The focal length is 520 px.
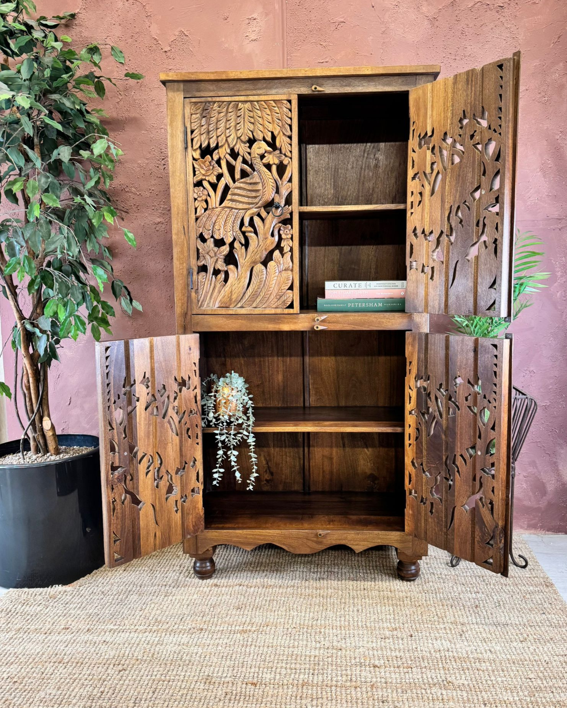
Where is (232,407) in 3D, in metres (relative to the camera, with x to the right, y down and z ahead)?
(-0.22, 0.23, 2.22)

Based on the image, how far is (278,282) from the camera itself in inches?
83.1

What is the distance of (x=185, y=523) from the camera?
2.10 m

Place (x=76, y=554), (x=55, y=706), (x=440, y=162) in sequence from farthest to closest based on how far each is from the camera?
(x=76, y=554) → (x=440, y=162) → (x=55, y=706)

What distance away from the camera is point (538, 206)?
2.47 m

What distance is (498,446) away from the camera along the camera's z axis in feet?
5.88

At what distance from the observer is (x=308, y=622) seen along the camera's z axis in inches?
75.7

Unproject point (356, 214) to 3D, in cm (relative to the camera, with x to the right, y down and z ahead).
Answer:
(33, -62, 229)

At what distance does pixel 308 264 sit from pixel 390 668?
169cm

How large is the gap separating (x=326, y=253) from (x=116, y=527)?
59.5 inches

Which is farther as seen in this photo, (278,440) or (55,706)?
(278,440)

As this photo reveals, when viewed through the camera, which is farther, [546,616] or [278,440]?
[278,440]

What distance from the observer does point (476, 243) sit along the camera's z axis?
1.83 metres

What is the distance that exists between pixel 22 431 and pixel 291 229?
1836mm

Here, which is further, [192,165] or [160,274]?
[160,274]

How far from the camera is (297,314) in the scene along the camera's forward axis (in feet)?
6.92

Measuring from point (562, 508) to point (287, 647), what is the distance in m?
1.63

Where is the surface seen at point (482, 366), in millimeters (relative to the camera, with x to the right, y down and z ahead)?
(696, 43, 1812)

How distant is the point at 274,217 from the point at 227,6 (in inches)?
47.0

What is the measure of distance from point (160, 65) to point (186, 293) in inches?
48.6

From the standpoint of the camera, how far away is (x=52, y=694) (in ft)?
5.17

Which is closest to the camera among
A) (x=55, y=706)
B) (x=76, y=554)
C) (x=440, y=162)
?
(x=55, y=706)

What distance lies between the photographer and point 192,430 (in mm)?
2113
